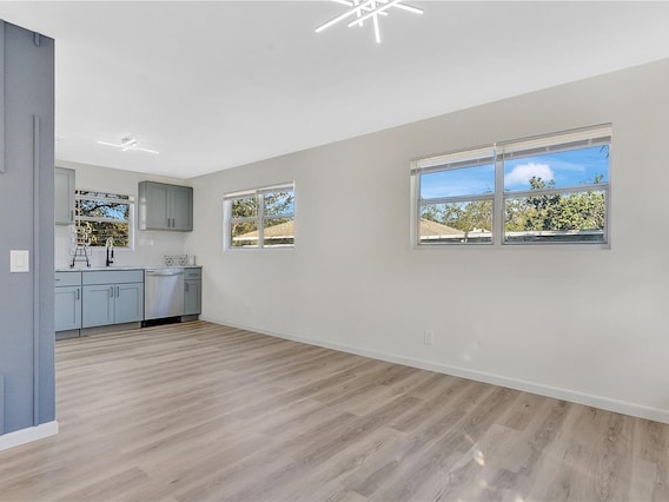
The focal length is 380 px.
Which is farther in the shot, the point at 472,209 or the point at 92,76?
the point at 472,209

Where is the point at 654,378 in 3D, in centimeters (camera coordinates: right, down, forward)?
(222, 89, 254)

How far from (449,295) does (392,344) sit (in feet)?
2.82

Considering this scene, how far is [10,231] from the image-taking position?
7.40 ft

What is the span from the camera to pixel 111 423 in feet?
8.40

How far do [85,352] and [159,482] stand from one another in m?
3.14

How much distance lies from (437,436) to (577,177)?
2254 mm

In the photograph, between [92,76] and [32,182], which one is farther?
[92,76]

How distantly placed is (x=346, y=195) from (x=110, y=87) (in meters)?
2.45

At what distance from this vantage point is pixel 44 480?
75.9 inches

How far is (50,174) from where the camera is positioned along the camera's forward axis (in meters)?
2.40

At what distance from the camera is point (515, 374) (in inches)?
124

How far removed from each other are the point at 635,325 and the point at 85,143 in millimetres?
5819

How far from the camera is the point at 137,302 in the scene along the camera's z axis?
573cm

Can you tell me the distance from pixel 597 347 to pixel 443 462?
1.60 metres

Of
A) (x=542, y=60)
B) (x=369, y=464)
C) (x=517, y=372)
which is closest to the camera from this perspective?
(x=369, y=464)

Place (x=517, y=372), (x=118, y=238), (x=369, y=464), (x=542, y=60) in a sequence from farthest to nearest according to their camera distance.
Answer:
(x=118, y=238)
(x=517, y=372)
(x=542, y=60)
(x=369, y=464)

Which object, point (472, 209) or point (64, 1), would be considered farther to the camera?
point (472, 209)

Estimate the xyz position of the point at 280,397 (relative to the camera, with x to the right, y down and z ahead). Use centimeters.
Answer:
(-42, 116, 300)

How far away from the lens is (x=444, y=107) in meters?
3.44

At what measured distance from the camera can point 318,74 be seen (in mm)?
2854

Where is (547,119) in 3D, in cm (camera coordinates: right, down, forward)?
(173, -107, 301)

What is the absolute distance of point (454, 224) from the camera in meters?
3.66
